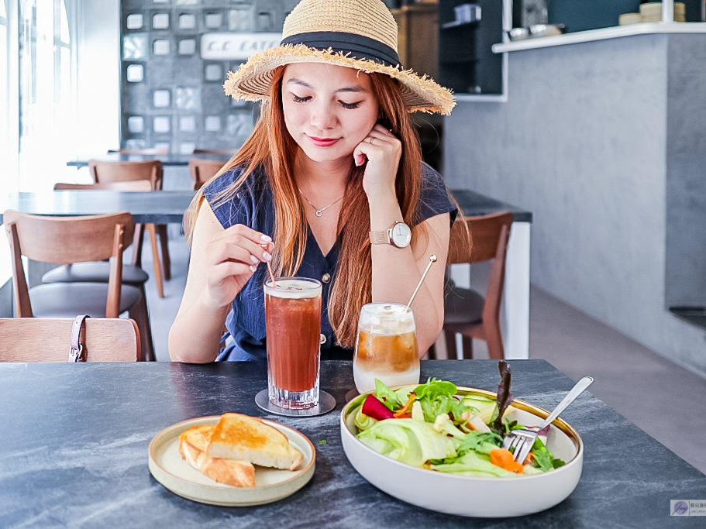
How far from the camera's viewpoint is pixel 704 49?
13.2 ft

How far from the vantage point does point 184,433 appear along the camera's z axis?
2.94 feet

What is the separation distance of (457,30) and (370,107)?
5.94 metres

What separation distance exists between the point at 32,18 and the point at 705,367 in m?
4.91

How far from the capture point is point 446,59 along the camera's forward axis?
7.16m

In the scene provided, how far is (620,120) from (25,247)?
332 centimetres

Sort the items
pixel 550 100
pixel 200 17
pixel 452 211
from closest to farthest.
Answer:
pixel 452 211
pixel 550 100
pixel 200 17

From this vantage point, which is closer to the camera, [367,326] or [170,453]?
[170,453]

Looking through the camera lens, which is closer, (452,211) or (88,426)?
(88,426)

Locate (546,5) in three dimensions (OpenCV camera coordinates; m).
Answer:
(1.38, -1.85, 5.70)

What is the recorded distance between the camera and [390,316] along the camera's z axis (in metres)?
1.08

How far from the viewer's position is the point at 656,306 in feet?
13.9

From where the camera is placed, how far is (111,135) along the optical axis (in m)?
8.22

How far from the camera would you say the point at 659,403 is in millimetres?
3423

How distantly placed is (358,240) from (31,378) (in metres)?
0.69

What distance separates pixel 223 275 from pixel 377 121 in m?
0.59

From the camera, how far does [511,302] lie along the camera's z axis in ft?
10.8

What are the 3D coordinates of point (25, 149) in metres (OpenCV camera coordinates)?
(-2.22, -0.78, 5.40)

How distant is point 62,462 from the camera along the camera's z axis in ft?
2.98

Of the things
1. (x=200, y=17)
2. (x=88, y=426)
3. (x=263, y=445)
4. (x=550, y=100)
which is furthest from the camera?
(x=200, y=17)

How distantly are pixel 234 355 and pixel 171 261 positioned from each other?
5.28 meters

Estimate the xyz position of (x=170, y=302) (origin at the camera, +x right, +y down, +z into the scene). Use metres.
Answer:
(-1.21, 0.25, 5.29)

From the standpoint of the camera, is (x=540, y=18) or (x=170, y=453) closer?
(x=170, y=453)
